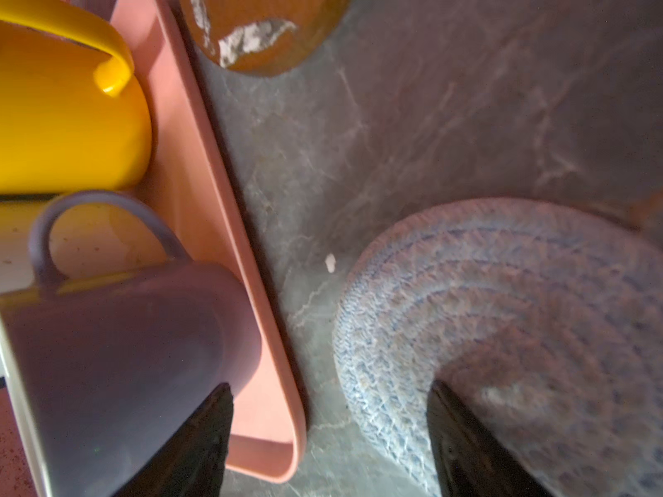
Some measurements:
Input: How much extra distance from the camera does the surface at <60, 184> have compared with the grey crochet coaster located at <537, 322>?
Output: 2.9 inches.
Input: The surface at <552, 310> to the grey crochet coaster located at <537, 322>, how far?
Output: 0.2 inches.
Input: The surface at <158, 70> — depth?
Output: 6.2 inches.
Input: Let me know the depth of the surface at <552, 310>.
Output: 3.1 inches.
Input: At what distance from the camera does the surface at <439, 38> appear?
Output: 3.2 inches.
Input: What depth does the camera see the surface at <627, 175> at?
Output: 2.6 inches.
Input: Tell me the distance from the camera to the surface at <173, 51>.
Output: 5.5 inches.
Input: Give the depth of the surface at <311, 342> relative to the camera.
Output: 5.3 inches.
